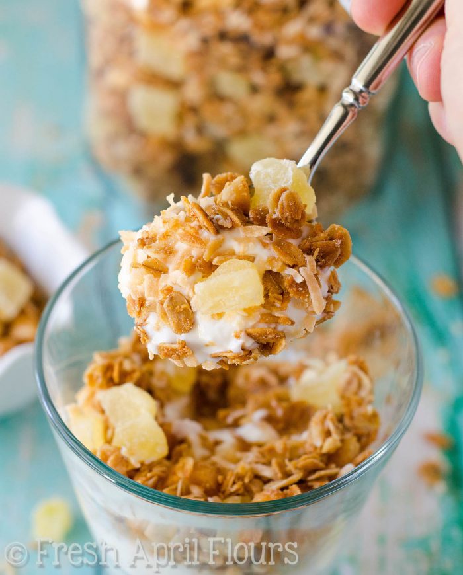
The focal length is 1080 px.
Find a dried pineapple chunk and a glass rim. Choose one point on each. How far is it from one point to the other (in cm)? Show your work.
Dried pineapple chunk: pixel (229, 289), depth ≈ 23.8 cm
Glass rim: pixel (214, 505), depth ≈ 23.5 cm
Offset in the image plane ≈ 4.7 cm
Depth offset = 23.8 - 23.5 = 0.3 cm
Total distance = √(offset in the image plane² + depth offset²) = √(4.7² + 0.3²) = 4.7 cm
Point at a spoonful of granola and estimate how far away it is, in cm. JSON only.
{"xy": [234, 269], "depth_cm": 23.9}
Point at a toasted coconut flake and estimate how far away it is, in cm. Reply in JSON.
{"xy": [313, 290], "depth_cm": 24.1}
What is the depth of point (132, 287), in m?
0.247
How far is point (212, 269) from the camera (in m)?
0.242
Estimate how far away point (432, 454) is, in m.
0.338
